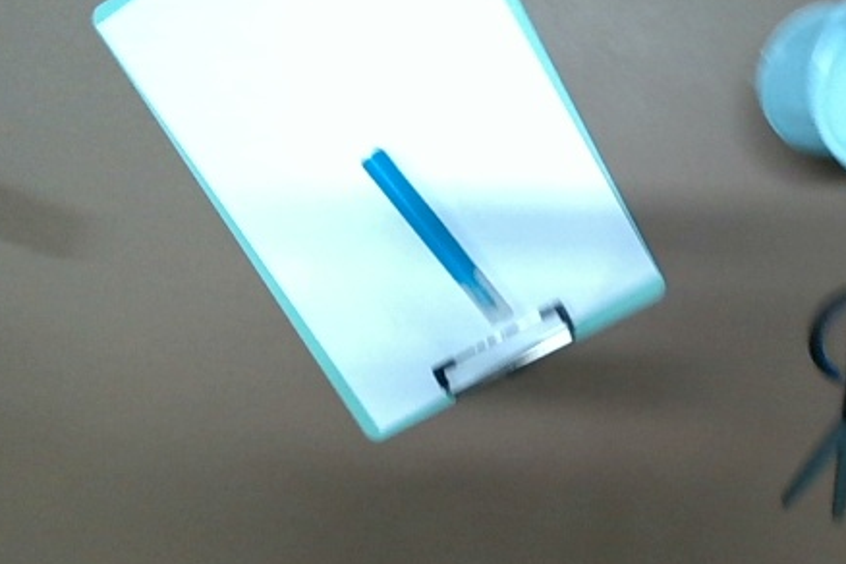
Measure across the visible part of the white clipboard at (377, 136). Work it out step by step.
Real size: about 22.1 cm
Opposite edges: (222, 216), (544, 51)
Apparent size = sqrt((544 - 222)^2 + (216 - 51)^2) = 362 px
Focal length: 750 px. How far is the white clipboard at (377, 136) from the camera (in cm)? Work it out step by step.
Depth = focal length * real size / apparent size = 750 * 22.1 / 362 = 45.8 cm
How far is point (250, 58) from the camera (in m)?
0.437
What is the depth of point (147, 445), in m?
0.510
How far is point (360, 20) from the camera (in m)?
0.430
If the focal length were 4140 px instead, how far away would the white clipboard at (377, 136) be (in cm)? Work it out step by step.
Depth = focal length * real size / apparent size = 4140 * 22.1 / 362 = 252.7 cm
